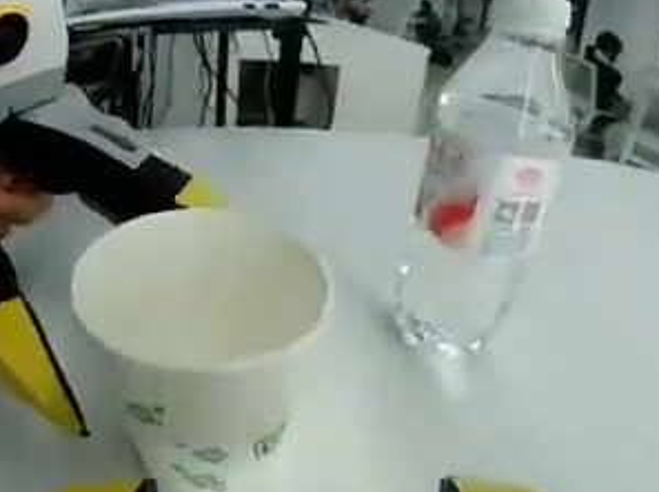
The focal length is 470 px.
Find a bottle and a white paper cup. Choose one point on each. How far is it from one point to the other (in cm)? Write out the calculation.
Bottle: pixel (500, 142), depth: about 16.3 cm
White paper cup: pixel (205, 300), depth: about 16.2 cm
Offset across the image: about 12.5 cm
Depth offset = 16.3 - 16.2 = 0.1 cm
Distance = sqrt(offset across the image^2 + depth offset^2) = sqrt(12.5^2 + 0.1^2) = 12.5 cm
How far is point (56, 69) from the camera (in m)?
0.164
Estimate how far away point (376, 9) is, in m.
2.426
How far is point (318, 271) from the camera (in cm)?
13.8
